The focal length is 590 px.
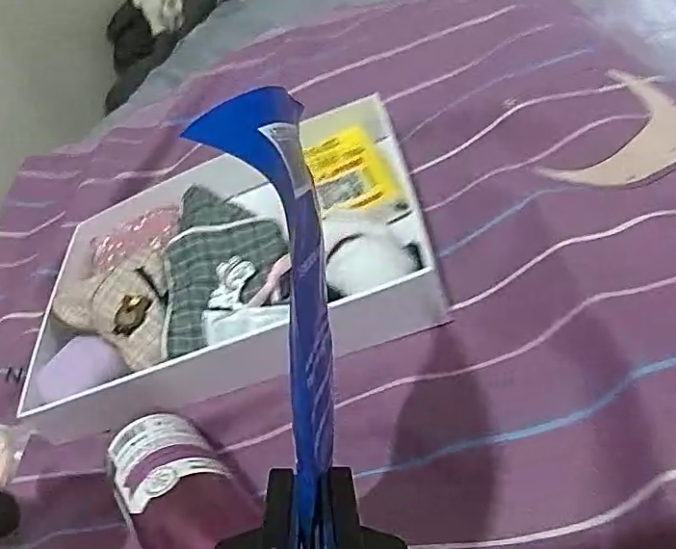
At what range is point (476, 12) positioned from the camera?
0.445m

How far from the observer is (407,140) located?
402 millimetres

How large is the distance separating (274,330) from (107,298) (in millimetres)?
128

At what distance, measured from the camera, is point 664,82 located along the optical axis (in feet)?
1.092

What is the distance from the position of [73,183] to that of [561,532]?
1.796ft

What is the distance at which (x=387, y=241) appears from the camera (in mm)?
306

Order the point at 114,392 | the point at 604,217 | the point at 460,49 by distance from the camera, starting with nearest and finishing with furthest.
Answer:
1. the point at 604,217
2. the point at 114,392
3. the point at 460,49

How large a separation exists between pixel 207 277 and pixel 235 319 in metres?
0.033

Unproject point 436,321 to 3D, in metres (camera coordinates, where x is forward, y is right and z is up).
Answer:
(0.289, 0.049, -0.023)

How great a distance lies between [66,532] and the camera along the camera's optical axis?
28.3 cm

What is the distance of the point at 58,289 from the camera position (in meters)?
0.403

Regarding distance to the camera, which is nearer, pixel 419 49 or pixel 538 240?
pixel 538 240

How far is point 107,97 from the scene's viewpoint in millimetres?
930

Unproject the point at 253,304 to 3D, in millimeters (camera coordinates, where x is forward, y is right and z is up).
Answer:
(308, -44, -16)

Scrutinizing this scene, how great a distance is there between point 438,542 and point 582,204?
0.592ft

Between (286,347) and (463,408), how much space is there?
0.312 ft

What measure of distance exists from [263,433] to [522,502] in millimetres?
140

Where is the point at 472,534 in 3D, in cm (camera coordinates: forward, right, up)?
(20.8, 5.3, -9.9)

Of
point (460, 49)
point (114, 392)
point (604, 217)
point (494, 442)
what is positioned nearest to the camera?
point (494, 442)

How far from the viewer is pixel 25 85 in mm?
758

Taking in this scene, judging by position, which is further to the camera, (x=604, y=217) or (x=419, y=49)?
(x=419, y=49)

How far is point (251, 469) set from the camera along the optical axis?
0.918ft

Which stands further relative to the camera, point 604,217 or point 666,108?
point 666,108
